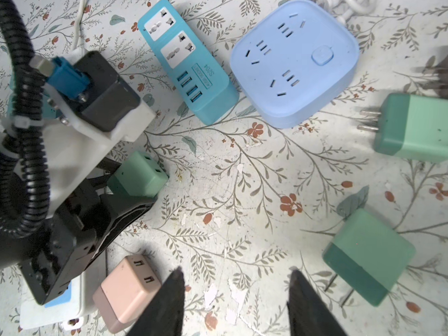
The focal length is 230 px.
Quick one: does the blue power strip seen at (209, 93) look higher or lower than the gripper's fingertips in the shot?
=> higher
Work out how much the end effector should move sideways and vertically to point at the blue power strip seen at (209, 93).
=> left: 0.024 m; up: 0.037 m
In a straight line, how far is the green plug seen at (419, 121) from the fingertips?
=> 0.165 m
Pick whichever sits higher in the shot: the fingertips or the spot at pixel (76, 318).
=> the fingertips
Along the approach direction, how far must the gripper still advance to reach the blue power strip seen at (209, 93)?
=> 0.159 m
